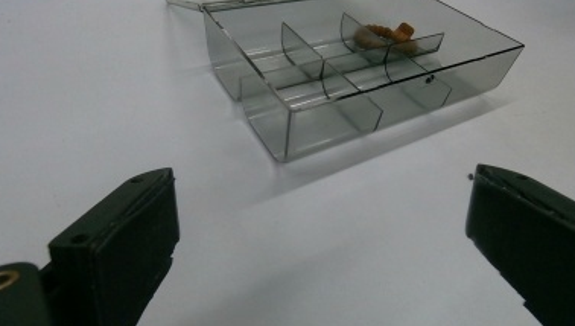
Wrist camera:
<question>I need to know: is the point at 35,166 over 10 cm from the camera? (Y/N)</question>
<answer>Y</answer>
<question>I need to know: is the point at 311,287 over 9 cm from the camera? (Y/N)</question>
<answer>Y</answer>
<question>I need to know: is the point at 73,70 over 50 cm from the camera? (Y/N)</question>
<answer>N</answer>
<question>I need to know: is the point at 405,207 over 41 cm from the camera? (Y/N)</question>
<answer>N</answer>
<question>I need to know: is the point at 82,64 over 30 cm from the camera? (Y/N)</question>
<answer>N</answer>
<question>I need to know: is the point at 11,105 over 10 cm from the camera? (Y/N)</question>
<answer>Y</answer>
